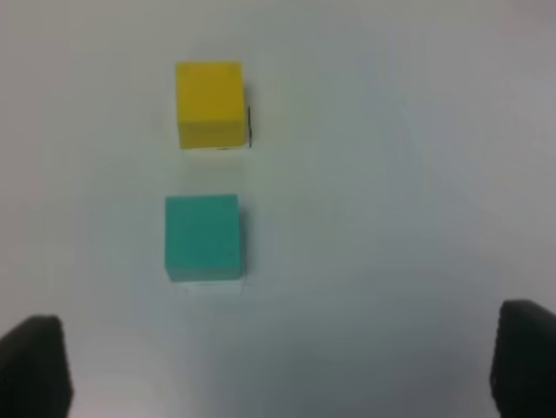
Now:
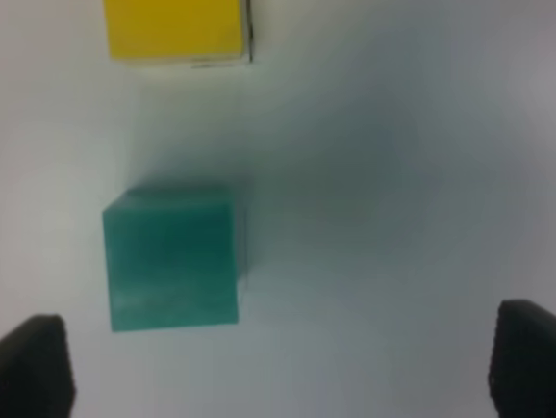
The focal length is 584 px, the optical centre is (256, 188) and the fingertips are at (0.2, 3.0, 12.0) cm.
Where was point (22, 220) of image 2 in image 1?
[110, 220]
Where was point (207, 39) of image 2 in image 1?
[226, 114]
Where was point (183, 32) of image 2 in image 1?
[214, 109]
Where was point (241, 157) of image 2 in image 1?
[244, 196]
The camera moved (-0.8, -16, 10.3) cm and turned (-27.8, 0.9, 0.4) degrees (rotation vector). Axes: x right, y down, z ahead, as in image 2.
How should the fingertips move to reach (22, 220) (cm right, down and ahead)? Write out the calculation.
Same point in image 1: (110, 220)
Lens distortion: small
Corrected for the turn = (110, 220) rotated by (27.8, -0.9, -0.4) degrees = (84, -79)
Parallax in y = -79 - 220 = -299 px
Pixels from centre = -79 - 188 = -267 px
Depth = (focal length * move down - pixels from centre * move ahead) / parallax = (584 * (-16) - (-267) * 10.3) / (-299) = (-9344 - (-2750.1)) / (-299) = -6593.9 / (-299) = 22.1 cm
Right of the camera = (x - centre x) * depth / focal length = (22 - 256) * 22.1 / 584 = -8.9 cm
Down from the camera = (y - centre y) * depth / focal length = (220 - 188) * 22.1 / 584 = 1.2 cm
Offset = (right, down, depth) - fingertips = (-8.9, 1.2, 22.1) - (0.2, 3.0, 12.0) = (-9.1, -1.8, 10.1) cm
Would the fingertips close on that exact spot? no
